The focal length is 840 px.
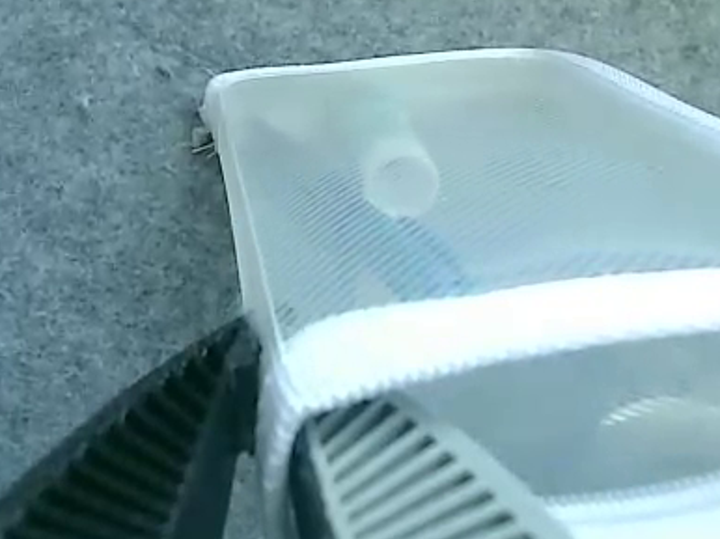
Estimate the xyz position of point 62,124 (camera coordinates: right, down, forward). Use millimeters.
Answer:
(-100, -49, 276)

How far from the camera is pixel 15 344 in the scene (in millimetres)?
268

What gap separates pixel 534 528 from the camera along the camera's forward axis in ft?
0.300

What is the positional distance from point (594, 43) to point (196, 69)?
0.136 meters

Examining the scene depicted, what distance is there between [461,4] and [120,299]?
153 millimetres

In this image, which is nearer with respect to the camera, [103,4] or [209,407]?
[209,407]

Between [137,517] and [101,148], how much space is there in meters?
0.203

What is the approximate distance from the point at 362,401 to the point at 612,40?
8.73 inches

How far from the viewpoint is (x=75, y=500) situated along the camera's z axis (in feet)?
0.313

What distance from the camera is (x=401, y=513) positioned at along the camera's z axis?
0.313ft

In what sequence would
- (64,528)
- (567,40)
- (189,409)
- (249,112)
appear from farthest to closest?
1. (567,40)
2. (249,112)
3. (189,409)
4. (64,528)

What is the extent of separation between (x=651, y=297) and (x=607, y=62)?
0.191 metres

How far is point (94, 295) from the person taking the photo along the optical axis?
0.272 metres

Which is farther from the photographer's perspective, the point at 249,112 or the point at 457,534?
the point at 249,112

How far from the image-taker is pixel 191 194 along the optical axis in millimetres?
277

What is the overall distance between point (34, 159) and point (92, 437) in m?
0.192

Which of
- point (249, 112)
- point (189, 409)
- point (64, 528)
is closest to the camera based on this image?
point (64, 528)

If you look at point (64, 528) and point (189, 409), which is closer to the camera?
point (64, 528)

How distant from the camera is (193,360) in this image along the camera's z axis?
0.420ft

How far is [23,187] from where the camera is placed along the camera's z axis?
273mm

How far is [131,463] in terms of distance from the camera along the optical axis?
0.336 feet

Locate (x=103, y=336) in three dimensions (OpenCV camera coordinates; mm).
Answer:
(-83, 22, 271)

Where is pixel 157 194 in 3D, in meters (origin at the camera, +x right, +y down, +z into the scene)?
(-0.067, -0.025, 0.276)
